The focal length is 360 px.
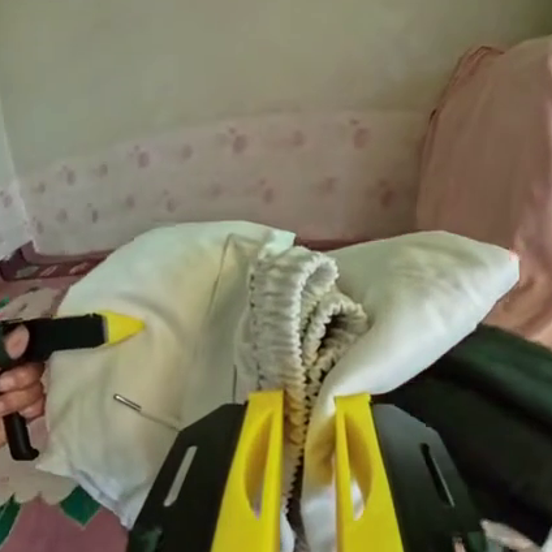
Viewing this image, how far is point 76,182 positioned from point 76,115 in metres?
0.375

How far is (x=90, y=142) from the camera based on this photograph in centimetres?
173.5

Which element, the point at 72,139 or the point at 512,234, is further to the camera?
the point at 72,139

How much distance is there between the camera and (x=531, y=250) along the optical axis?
2.168 ft

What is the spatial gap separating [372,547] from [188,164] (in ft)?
5.743

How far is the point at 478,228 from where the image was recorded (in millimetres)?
840

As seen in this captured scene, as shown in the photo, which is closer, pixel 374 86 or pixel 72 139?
pixel 374 86

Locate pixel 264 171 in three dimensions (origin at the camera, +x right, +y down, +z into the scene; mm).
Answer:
(-50, -448, 1582)

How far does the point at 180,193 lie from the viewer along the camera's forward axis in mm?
1729

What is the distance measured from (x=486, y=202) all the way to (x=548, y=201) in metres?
0.211

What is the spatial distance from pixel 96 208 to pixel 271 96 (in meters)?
1.045

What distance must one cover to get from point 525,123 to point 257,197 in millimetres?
1137

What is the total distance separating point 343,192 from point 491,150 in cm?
73.6

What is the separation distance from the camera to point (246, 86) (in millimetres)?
1450

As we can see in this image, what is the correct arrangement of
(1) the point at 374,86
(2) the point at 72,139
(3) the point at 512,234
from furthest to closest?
(2) the point at 72,139 > (1) the point at 374,86 > (3) the point at 512,234

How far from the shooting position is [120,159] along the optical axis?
68.12 inches

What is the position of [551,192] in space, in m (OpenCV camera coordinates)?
(0.515, -0.203, 0.601)

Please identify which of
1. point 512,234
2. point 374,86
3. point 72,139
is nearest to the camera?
point 512,234

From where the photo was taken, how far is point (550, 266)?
64.3 cm

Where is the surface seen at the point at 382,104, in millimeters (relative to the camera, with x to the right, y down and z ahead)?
(376, -667, 1334)

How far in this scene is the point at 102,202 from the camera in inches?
73.32

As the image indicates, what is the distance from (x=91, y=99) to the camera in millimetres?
1640
